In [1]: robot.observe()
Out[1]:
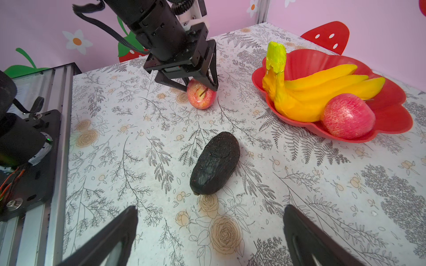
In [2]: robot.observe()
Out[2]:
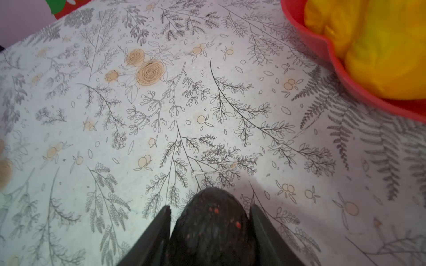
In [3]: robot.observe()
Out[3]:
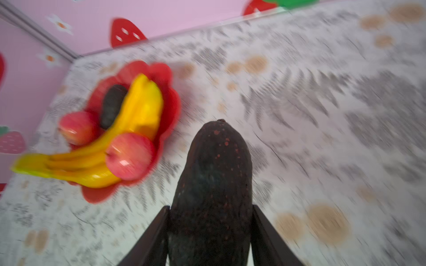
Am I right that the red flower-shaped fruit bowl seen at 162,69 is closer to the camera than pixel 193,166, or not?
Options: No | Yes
No

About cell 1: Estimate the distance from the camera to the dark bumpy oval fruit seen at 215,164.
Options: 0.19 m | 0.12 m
0.19 m

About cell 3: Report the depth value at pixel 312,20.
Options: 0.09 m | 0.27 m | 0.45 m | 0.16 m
0.27 m

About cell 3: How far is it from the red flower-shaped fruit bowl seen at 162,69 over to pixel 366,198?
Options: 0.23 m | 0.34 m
0.34 m

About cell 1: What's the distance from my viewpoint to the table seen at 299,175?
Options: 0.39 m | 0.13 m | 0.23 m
0.23 m

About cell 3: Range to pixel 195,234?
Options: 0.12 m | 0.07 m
0.07 m

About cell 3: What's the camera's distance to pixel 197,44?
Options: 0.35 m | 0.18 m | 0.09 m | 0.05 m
0.35 m

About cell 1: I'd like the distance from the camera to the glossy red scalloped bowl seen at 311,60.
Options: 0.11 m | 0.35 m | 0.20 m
0.35 m

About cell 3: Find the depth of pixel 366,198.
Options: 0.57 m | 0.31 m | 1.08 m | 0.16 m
0.16 m

